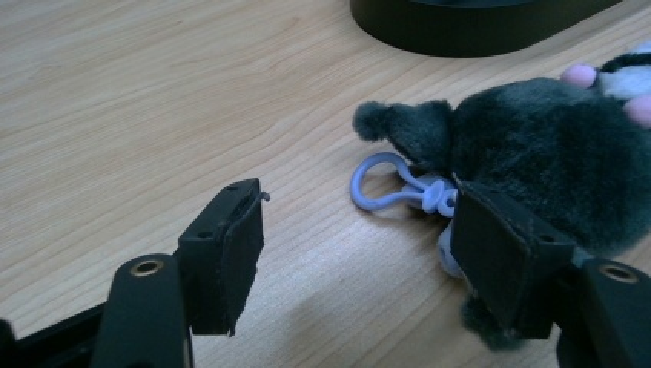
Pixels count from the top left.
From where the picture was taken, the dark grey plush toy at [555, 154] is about 0.105 m away.
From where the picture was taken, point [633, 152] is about 0.100 m away.
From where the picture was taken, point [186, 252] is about 0.068 m away.
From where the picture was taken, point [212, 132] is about 0.181 m away.
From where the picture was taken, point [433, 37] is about 0.197 m away.
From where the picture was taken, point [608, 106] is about 0.104 m away.
